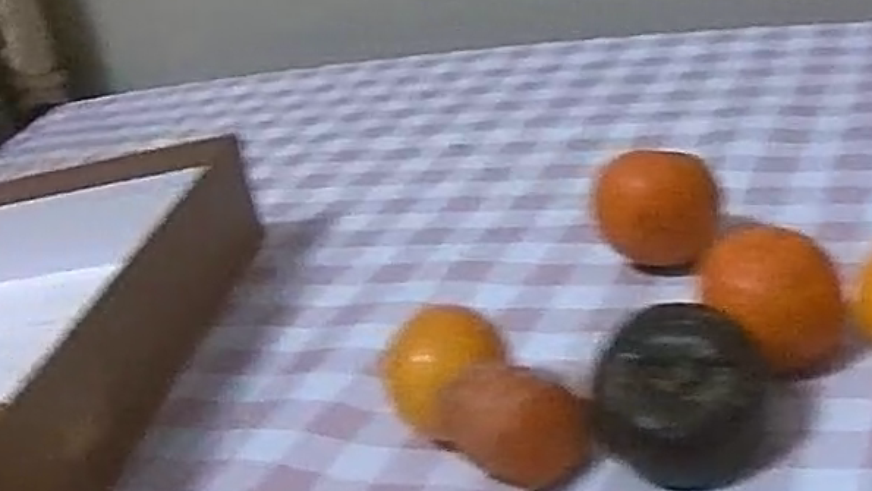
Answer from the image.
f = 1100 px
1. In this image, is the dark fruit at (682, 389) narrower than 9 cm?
Yes.
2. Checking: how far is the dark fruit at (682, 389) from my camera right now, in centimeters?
Roughly 23.9 cm.
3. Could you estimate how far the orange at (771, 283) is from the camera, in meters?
Roughly 0.264 m.
